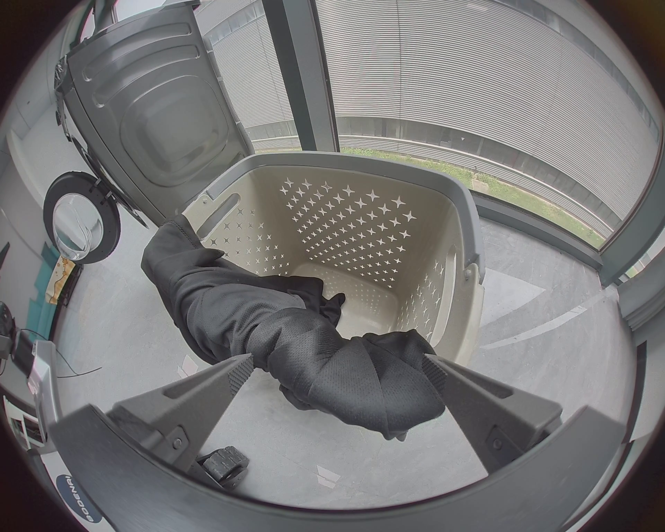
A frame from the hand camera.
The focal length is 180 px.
### Taking 870 millimetres as the threshold, is pixel column 496, row 222 beyond it from the camera?
no

### Say the depth of pixel column 460, row 333. A rough figure will do.
103 millimetres

### From the camera's point of view, is pixel column 437, row 160 or pixel column 284, row 381 farther away?
pixel column 437, row 160

